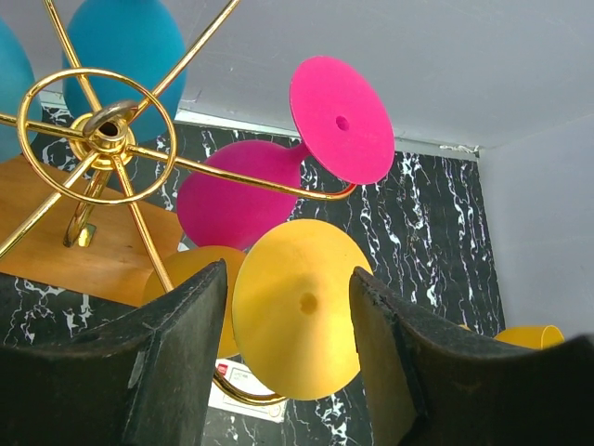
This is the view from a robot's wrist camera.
Of the two, pixel (573, 314) and pixel (357, 320), the farther is pixel (573, 314).
The camera is separated from pixel (400, 216) by 27 inches.
The Euclidean distance from pixel (357, 320) to pixel (400, 216) measures 23 inches.
Pixel (439, 228) sits 29 inches from the camera.
